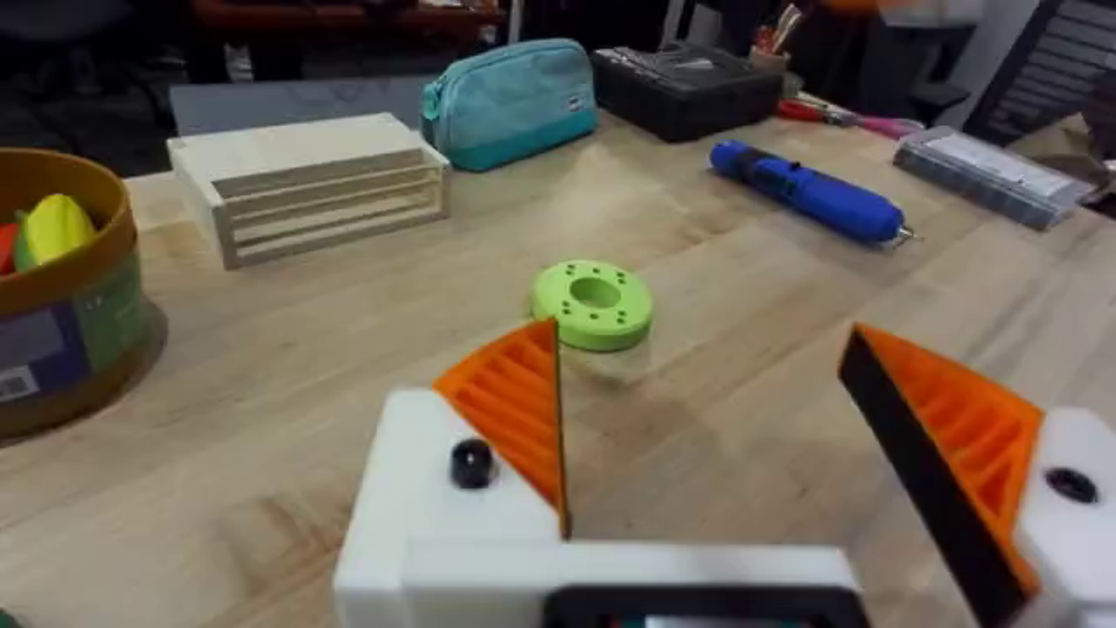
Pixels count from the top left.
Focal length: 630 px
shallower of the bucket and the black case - the bucket
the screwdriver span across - 4 cm
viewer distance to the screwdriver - 63 cm
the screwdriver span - 22 cm
